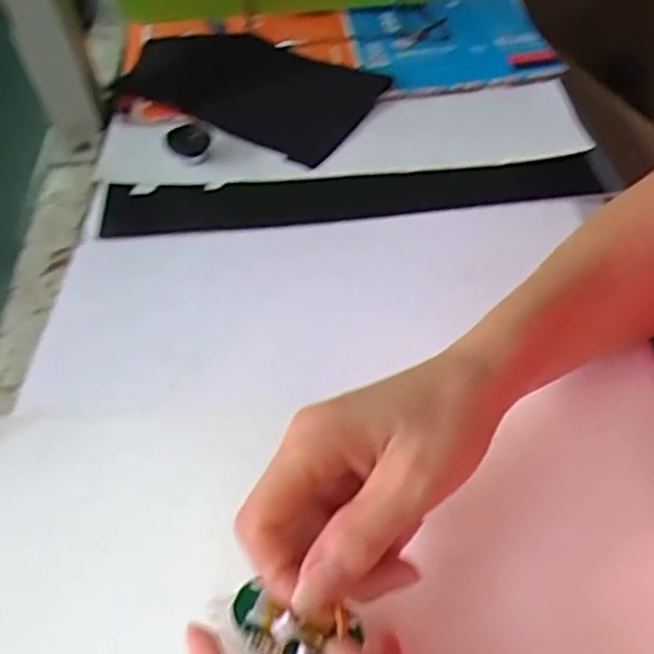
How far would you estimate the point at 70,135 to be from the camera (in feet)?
1.773

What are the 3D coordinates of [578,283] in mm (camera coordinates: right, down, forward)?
(127, -22, 336)

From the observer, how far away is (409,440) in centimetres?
25.0

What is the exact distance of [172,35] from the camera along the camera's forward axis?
0.621 meters

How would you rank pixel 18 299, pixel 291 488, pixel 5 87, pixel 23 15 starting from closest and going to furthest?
pixel 291 488, pixel 18 299, pixel 23 15, pixel 5 87

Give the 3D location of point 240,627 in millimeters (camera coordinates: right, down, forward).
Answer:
(-32, 113, 251)

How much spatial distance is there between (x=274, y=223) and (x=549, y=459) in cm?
23.9

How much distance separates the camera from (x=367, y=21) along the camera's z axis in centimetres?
63.6

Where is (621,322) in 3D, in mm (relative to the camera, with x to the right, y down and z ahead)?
(158, -2, 357)

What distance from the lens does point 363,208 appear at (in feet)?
1.518

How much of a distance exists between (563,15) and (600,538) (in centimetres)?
94.9

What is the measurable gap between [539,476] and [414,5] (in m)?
0.501

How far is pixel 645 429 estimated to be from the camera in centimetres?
35.1

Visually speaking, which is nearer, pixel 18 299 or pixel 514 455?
pixel 514 455

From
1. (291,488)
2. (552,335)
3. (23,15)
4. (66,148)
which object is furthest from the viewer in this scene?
(66,148)

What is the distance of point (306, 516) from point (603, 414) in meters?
0.188

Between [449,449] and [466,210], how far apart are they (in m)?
0.253

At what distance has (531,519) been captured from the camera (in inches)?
12.66

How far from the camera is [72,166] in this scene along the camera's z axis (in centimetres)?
54.5

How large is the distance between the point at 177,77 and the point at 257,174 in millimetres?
209

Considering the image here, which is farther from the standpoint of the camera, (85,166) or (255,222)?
(85,166)

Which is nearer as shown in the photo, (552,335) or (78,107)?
(552,335)

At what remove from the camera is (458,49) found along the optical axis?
59.6cm
